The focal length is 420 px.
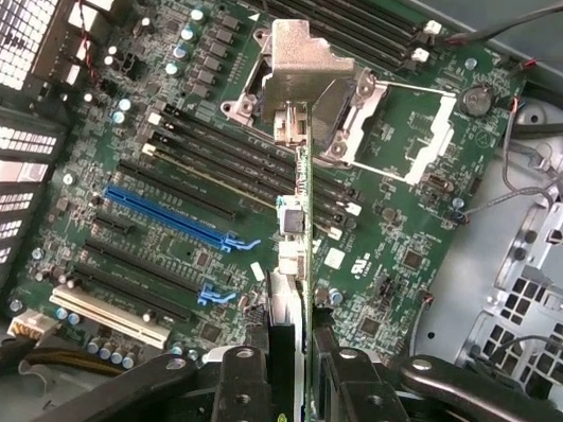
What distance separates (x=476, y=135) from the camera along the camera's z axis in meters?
0.309

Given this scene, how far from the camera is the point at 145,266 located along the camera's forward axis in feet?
0.974

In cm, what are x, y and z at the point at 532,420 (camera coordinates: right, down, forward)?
(5.0, 4.1, 8.5)

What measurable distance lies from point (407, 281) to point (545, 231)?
0.100 metres

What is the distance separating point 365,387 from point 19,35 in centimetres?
25.5

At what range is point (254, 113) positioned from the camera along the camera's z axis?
0.293 m

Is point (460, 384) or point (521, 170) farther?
point (521, 170)

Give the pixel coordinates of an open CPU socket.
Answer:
(322, 87)

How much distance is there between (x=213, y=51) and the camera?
0.941 feet

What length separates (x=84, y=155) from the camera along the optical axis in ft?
0.953

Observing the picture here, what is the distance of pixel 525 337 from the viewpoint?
0.291 metres

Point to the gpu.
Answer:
(293,221)

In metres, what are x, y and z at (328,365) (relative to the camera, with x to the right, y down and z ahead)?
(0.012, 0.041, 0.112)

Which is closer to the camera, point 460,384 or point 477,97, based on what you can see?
point 460,384

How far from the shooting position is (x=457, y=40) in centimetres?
27.3

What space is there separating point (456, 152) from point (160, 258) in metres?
0.229

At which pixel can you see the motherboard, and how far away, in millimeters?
(404, 135), 305 millimeters

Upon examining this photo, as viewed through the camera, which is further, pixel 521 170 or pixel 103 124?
pixel 521 170

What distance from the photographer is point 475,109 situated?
0.302 m

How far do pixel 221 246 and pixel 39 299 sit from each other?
0.139 metres
